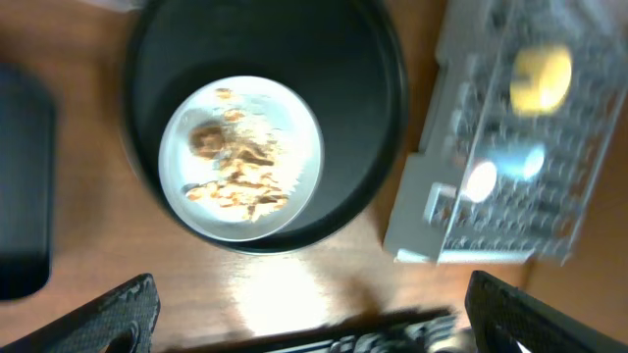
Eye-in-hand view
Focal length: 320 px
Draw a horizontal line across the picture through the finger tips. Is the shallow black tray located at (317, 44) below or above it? above
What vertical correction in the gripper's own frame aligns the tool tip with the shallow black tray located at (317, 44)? up 0.047 metres
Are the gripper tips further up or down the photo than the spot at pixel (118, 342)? up
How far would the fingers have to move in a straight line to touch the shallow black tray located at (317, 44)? roughly 0.356 metres
